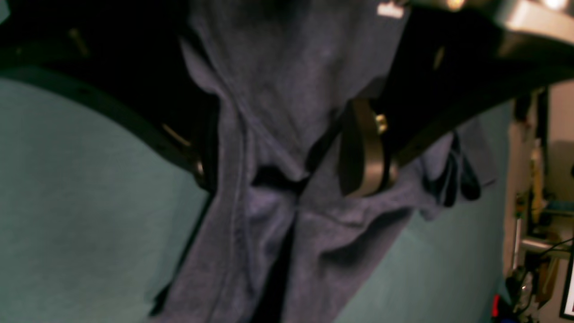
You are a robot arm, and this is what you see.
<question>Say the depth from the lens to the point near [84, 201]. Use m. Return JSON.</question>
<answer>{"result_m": 0.081}</answer>
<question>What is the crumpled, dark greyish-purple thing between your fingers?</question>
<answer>A piece of fabric, maybe a garment</answer>
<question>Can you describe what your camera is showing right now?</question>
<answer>My black gripper fingers are over a crumpled dark greyish-purple piece of fabric on a teal surface, with some blurry clutter off to the right.</answer>
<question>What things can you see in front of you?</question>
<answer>Gripper fingers, dark fabric, teal surface, background clutter</answer>
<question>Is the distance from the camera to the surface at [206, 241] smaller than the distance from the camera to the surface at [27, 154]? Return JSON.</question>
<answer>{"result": false}</answer>
